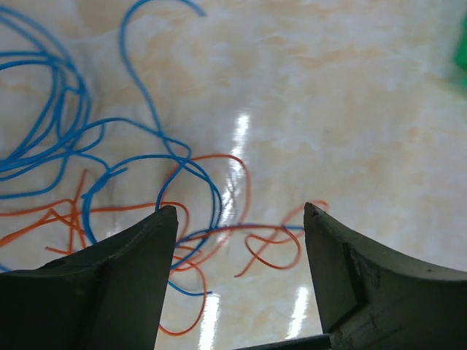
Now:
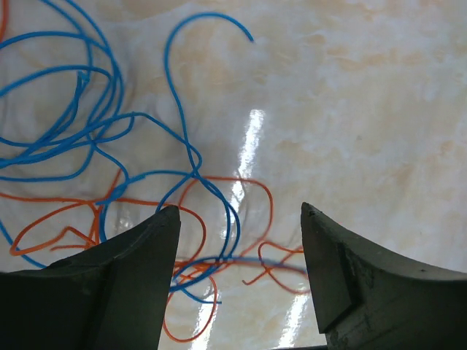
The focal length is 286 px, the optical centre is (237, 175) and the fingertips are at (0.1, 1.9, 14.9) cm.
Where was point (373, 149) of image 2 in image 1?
[342, 141]
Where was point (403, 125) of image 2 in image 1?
[368, 116]
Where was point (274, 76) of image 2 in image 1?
[237, 79]
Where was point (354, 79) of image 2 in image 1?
[316, 76]
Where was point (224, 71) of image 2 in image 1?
[188, 77]
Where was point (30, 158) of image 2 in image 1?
[3, 175]
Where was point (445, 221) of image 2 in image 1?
[421, 204]
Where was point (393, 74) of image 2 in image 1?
[353, 67]
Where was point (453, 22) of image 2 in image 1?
[406, 17]
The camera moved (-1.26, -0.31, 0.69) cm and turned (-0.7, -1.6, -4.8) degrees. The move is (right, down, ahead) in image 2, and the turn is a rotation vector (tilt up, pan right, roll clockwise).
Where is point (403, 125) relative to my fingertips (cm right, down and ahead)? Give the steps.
Match in image 1: (368, 116)
Lens distortion: small, but the shift is too small to rely on once the turn is undone
Depth by eye ≈ 22.3 cm
Right of the camera ≈ 13.1 cm
Down from the camera ≈ -3.9 cm
From the fingertips = (right, down, depth) - fingertips = (13.1, -3.9, 22.3) - (0.1, 1.9, 14.9) = (13.0, -5.8, 7.4) cm
Is that point where the fingertips would close? no
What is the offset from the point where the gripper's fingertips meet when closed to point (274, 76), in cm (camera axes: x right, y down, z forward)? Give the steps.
Match in image 1: (237, 79)
Lens distortion: small
Corrected for the turn = (237, 79) rotated by (0.7, 1.6, 4.8) degrees = (253, 76)
Disparity in x = 253 - 274 = -21 px
Pixels from centre = 253 - 237 = 16 px
Depth = (focal length · move right - pixels from centre · move ahead) / disparity = (286 · (-1.26) - 16 · 0.69) / (-21) = (-360.36 - 11.04) / (-21) = -371.4 / (-21) = 17.7 cm
Right of the camera = (x - centre x) · depth / focal length = (274 - 237) · 17.7 / 286 = 2.3 cm
Down from the camera = (y - centre y) · depth / focal length = (76 - 175) · 17.7 / 286 = -6.1 cm
From the fingertips = (right, down, depth) - fingertips = (2.3, -6.1, 17.7) - (0.1, 1.9, 14.9) = (2.2, -8.0, 2.8) cm
Is that point where the fingertips would close? no
